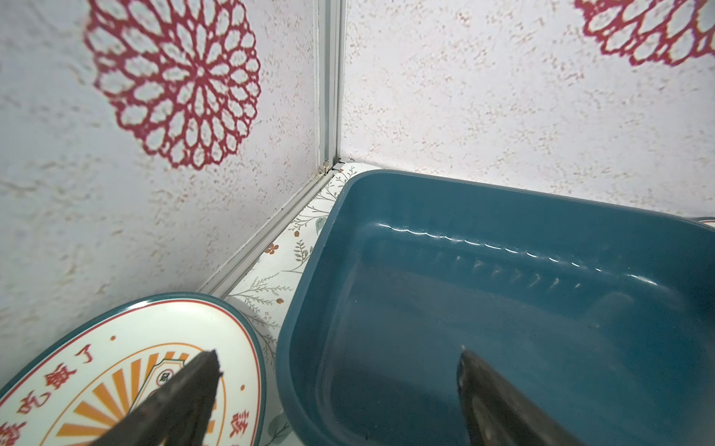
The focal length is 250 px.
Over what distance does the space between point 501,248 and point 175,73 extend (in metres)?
0.365

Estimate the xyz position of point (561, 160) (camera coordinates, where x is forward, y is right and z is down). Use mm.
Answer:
(390, 293, -85)

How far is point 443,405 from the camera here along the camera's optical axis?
0.185 metres

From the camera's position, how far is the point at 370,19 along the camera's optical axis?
0.372 metres

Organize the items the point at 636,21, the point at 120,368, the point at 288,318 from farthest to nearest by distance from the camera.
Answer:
the point at 636,21, the point at 120,368, the point at 288,318

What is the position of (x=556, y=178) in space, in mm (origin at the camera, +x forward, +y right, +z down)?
(404, 297, -64)

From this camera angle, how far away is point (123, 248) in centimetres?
20.3

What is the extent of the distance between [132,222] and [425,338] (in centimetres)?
27.1

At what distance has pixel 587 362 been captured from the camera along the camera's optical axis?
215 mm

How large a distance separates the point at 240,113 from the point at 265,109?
1.73 inches

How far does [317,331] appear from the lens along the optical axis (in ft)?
0.643

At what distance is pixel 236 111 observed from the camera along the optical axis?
0.908ft

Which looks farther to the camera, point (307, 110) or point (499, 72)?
point (307, 110)

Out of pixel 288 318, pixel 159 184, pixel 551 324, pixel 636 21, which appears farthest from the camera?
pixel 636 21

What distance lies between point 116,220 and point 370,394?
0.241 meters

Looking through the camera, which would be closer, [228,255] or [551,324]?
[551,324]

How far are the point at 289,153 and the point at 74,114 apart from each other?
26.0 centimetres

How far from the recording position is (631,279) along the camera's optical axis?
279 mm

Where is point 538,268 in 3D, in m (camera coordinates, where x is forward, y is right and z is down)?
(0.285, 0.192, 0.045)

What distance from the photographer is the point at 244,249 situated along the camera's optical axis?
0.338 metres

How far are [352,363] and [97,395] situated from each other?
18.5 centimetres

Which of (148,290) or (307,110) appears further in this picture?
(307,110)

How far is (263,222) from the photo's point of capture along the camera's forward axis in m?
0.376
